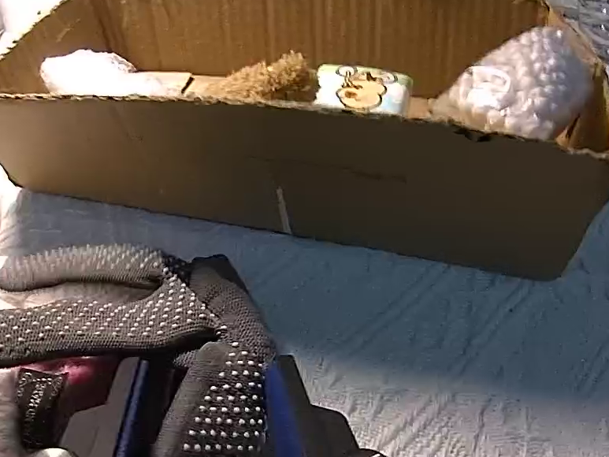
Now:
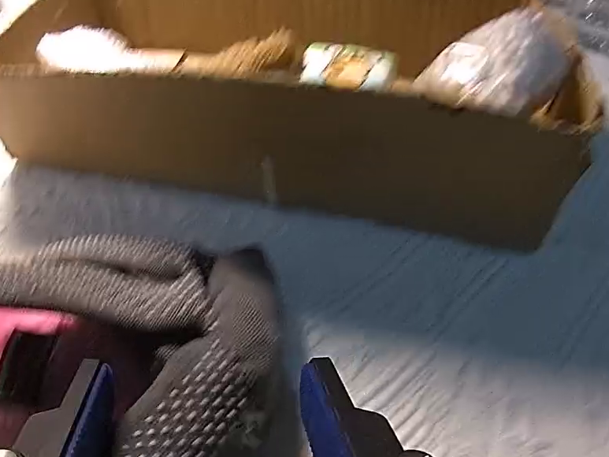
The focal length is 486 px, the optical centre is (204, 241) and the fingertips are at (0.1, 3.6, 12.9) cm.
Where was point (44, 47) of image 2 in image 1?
[48, 70]
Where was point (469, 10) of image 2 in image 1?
[485, 27]
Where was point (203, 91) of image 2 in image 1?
[214, 116]
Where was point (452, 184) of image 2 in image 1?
[476, 212]
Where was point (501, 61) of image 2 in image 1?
[526, 84]
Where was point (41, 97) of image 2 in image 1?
[44, 122]
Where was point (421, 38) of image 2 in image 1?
[437, 57]
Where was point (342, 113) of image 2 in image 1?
[361, 139]
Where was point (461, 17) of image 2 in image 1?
[477, 35]
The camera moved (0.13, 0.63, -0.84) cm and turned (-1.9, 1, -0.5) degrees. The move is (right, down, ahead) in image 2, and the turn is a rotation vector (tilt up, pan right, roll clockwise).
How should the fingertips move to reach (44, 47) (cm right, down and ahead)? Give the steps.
Same point in image 1: (48, 70)
Lens distortion: too large to triangulate
Depth ≈ 23.5 cm
Right of the camera ≈ -8.6 cm
Down from the camera ≈ -10.4 cm
From the fingertips = (right, down, depth) − fingertips = (-8.6, -10.4, 23.5) − (0.1, 3.6, 12.9) = (-8.7, -14.0, 10.6) cm
Would the fingertips close on that exact spot? no
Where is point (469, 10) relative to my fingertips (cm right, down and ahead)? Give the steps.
Same point in image 1: (485, 27)
Lens distortion: too large to triangulate
Depth ≈ 20.2 cm
Right of the camera ≈ 13.6 cm
Down from the camera ≈ -11.9 cm
From the fingertips = (right, down, depth) − fingertips = (13.6, -11.9, 20.2) − (0.1, 3.6, 12.9) = (13.5, -15.5, 7.3) cm
Would the fingertips close on that exact spot? no
